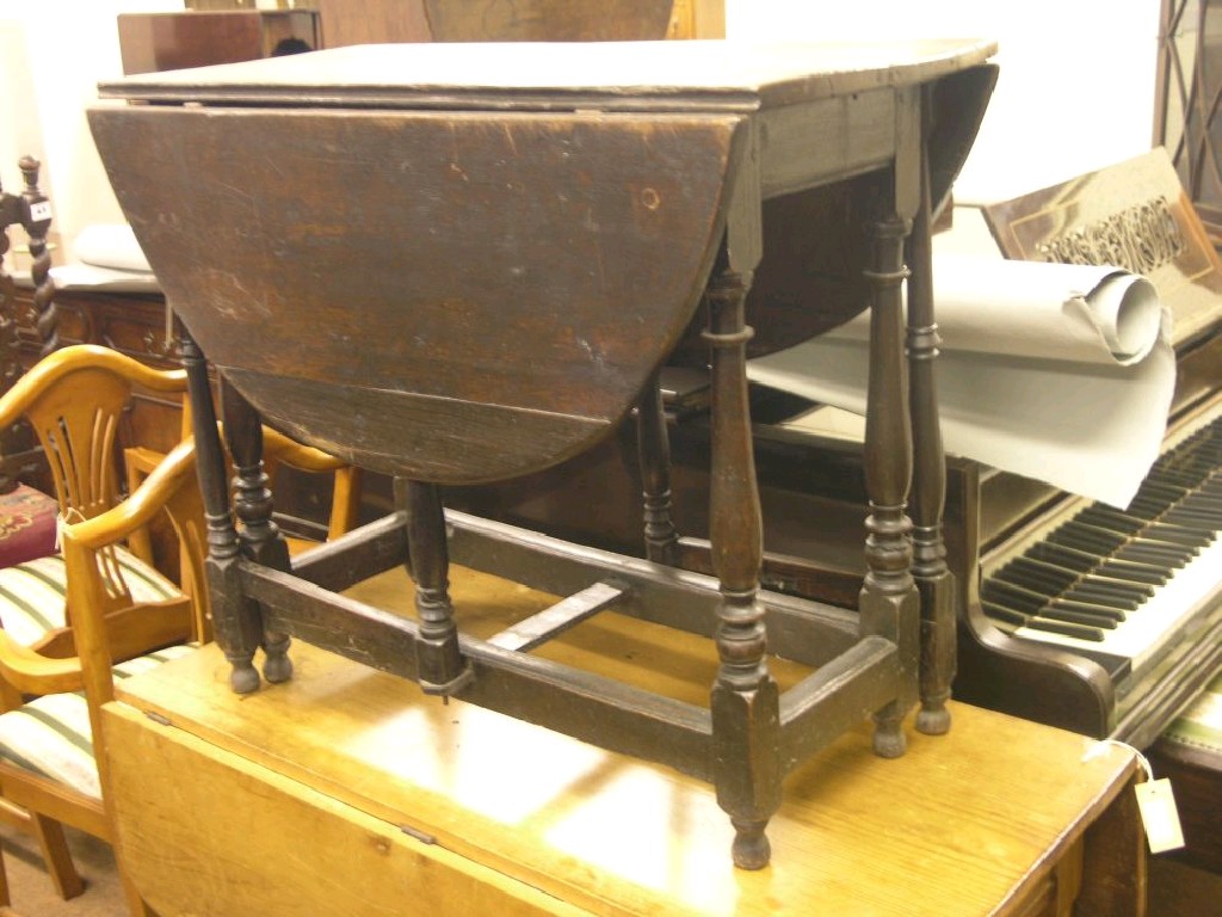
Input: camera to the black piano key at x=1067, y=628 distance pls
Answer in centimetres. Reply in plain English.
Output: The estimated depth of the black piano key at x=1067, y=628 from the camera is 217.7 centimetres.
